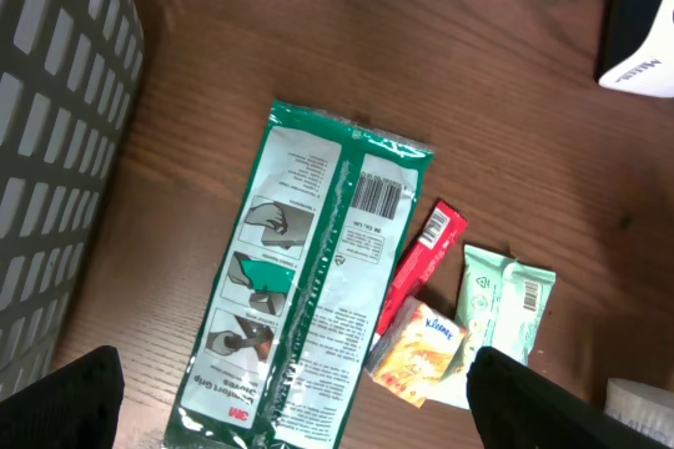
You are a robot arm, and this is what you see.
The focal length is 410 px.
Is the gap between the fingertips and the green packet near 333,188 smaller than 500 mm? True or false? true
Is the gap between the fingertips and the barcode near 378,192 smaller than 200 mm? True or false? false
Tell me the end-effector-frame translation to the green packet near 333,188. right by 32 mm, then down by 46 mm, then forward by 235 mm
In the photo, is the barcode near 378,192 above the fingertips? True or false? true
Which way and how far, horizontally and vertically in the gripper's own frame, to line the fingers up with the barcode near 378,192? right by 69 mm, then down by 49 mm
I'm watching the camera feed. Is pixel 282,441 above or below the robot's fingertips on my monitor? below
